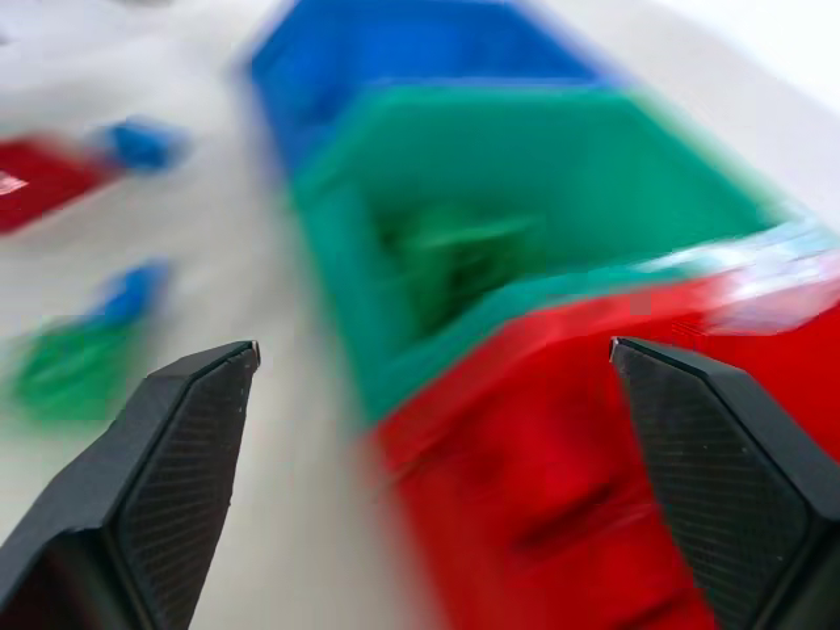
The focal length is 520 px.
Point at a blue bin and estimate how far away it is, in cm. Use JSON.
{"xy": [310, 72], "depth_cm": 29.6}
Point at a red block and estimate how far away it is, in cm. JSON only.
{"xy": [45, 176], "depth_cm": 23.0}
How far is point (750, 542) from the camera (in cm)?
6.4
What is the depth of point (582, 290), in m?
0.150
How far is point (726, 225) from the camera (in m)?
0.208
